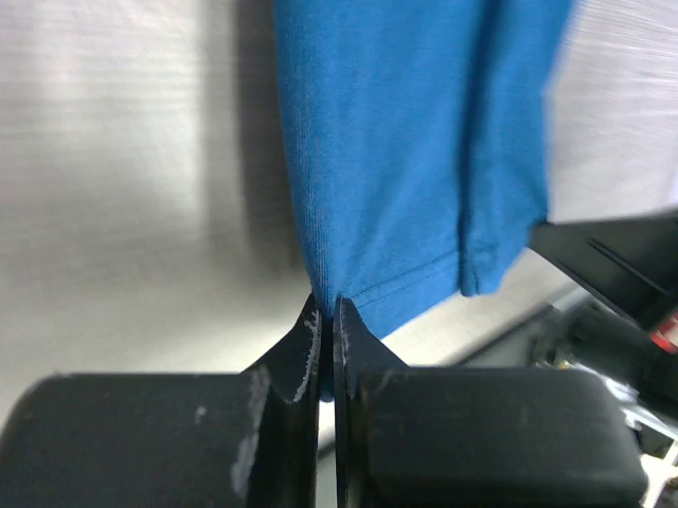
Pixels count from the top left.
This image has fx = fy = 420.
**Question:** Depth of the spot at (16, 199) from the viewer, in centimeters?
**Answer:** 10.0 cm

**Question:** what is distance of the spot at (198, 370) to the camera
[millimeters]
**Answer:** 151 mm

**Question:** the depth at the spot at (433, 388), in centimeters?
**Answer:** 3.3 cm

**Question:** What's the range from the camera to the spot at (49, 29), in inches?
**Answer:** 3.7 in

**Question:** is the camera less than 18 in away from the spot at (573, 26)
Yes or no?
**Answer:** yes

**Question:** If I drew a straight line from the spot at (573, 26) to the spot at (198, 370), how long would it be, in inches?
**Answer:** 10.9 in

